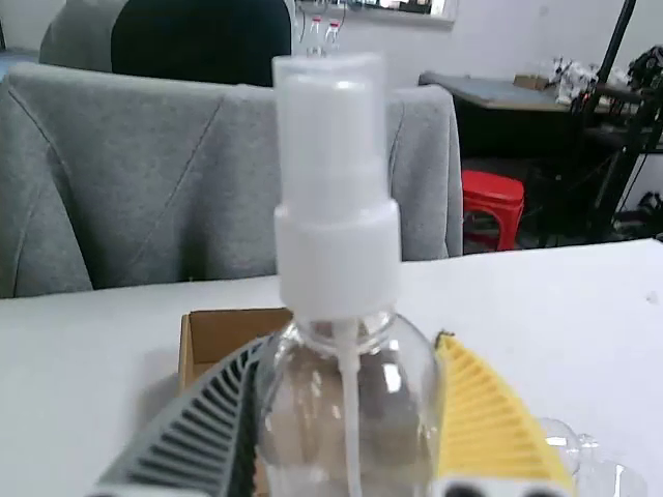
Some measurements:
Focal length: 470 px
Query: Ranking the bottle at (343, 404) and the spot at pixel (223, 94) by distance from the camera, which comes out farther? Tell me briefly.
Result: My answer is the spot at pixel (223, 94).
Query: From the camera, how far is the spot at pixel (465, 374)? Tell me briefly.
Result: Maybe 9.3 cm.
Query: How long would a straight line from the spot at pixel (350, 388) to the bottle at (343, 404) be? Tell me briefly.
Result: The distance is about 0.3 cm.
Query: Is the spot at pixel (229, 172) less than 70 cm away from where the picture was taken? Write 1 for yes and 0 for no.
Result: 1
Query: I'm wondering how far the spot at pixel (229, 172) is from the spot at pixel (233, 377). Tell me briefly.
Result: About 38.6 cm.
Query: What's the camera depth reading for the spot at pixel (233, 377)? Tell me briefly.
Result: Approximately 9.8 cm.
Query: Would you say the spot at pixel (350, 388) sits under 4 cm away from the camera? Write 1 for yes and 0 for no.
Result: 0
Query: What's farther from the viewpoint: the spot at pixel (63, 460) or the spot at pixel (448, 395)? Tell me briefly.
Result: The spot at pixel (63, 460) is the more distant one.
